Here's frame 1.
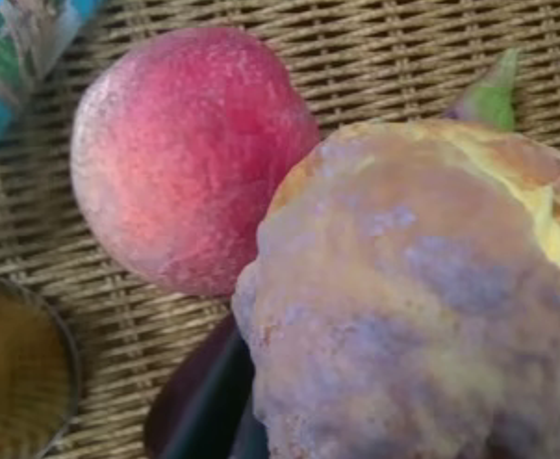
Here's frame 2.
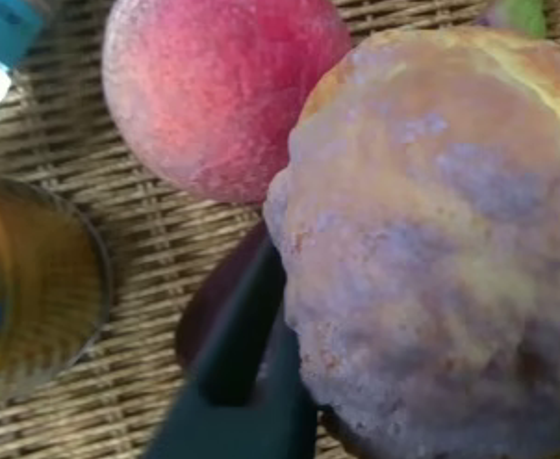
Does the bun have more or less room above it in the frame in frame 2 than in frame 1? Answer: less
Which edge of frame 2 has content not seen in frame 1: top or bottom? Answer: bottom
